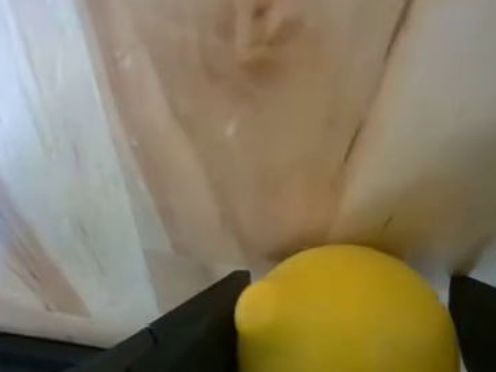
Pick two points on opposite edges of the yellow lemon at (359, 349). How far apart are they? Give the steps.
Real size ~ 4.3 cm
Endpoints: (237, 349), (458, 349)
Apparent size = 458 - 237 = 221 px
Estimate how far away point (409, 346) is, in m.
0.08
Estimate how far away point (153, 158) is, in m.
0.07
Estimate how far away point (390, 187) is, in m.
0.07
